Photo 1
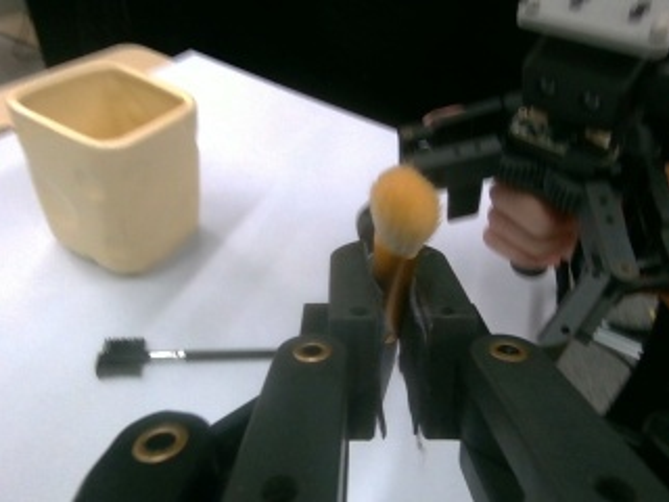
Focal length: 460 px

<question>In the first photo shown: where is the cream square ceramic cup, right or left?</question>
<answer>left</answer>
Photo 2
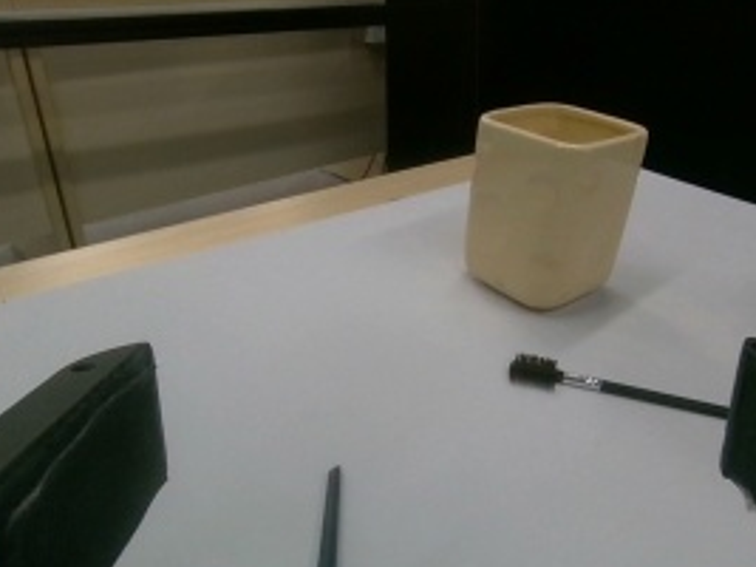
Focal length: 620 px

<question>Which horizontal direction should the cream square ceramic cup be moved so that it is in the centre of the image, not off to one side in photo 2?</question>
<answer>left</answer>
